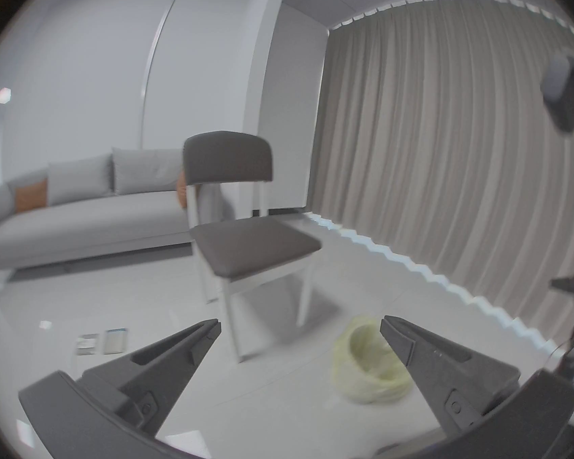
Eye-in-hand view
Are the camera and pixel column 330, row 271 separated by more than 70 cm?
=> yes
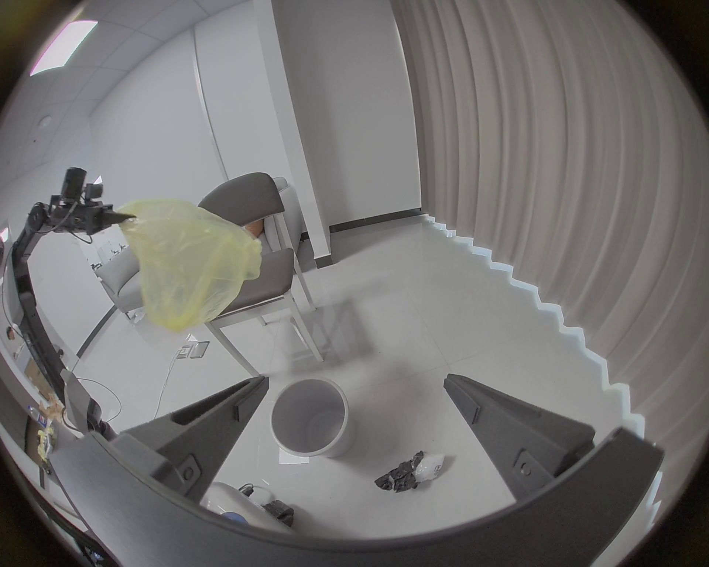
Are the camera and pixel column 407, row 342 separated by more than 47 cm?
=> yes
